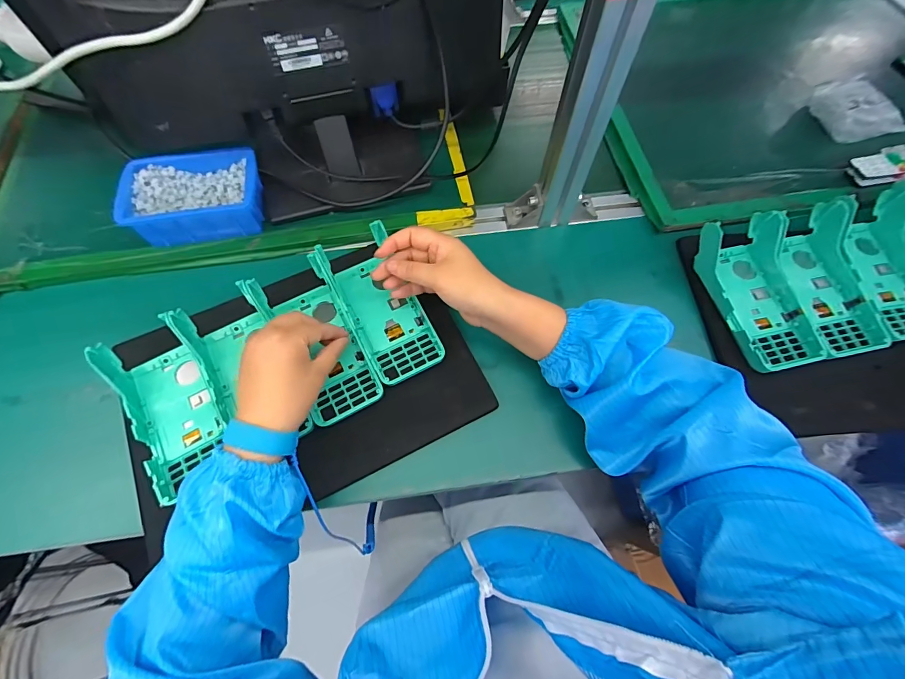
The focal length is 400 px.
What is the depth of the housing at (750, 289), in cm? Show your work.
Edge pixels: (701, 228), (800, 365)
Physical size: about 18.8 cm
Apparent size = sqrt((800 - 701)^2 + (365 - 228)^2) = 169 px
Distance from the camera = focal length * physical size / apparent size = 400 * 18.8 / 169 = 44.5 cm
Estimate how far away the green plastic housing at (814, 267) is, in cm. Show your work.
Edge pixels: (819, 203), (862, 352)
Physical size: about 17.1 cm
Apparent size = sqrt((862 - 819)^2 + (352 - 203)^2) = 155 px
Distance from the camera = focal length * physical size / apparent size = 400 * 17.1 / 155 = 44.1 cm
